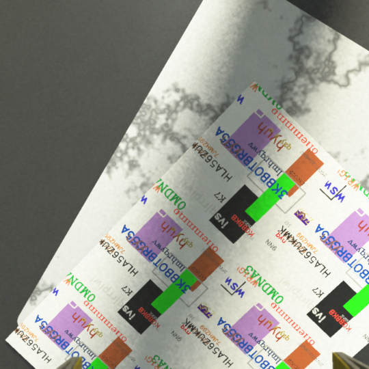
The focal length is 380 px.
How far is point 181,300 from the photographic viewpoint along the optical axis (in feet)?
1.008

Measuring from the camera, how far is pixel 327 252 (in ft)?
0.968

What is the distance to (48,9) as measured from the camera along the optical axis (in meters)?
0.294

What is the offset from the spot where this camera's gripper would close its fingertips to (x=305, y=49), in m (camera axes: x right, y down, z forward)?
(0.082, -0.161, 0.158)

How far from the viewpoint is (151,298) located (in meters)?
0.309

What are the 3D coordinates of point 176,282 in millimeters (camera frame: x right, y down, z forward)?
(-7, 80, 306)

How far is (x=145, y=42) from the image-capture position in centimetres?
29.1

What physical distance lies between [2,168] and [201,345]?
0.715 ft

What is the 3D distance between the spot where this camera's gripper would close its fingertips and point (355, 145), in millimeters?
222

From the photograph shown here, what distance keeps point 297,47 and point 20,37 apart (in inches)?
8.44

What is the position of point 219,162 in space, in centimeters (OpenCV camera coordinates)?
(2.7, -1.7, 29.4)

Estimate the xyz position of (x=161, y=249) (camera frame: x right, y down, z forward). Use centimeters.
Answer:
(-1.8, 5.2, 30.4)

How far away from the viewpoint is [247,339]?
1.006 ft

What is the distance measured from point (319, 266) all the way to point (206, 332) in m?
0.106

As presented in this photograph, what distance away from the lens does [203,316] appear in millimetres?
307

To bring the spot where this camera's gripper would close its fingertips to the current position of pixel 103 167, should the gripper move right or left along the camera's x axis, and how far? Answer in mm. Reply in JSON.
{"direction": "left", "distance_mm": 72}

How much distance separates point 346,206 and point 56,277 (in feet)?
0.786

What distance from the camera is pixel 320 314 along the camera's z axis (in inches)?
11.82

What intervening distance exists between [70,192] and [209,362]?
181 millimetres

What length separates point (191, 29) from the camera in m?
0.286

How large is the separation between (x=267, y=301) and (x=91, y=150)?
18.6cm
